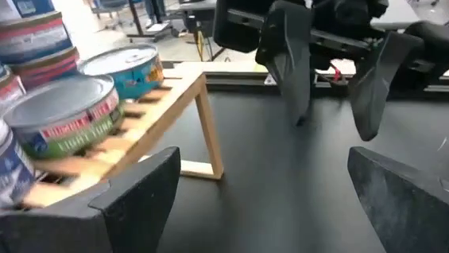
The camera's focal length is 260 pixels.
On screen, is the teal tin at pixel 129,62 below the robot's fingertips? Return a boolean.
false
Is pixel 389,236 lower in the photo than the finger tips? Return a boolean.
true
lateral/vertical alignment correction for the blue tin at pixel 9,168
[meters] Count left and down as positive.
[0.150, 0.029]
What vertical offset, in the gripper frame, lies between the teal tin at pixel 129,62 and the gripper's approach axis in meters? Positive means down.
-0.012
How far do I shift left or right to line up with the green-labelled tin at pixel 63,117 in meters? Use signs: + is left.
0.138
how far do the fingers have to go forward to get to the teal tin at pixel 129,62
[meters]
0.177
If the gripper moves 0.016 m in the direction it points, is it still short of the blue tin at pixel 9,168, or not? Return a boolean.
true
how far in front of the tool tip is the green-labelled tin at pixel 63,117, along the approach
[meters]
0.074
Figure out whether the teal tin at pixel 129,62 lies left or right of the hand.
left
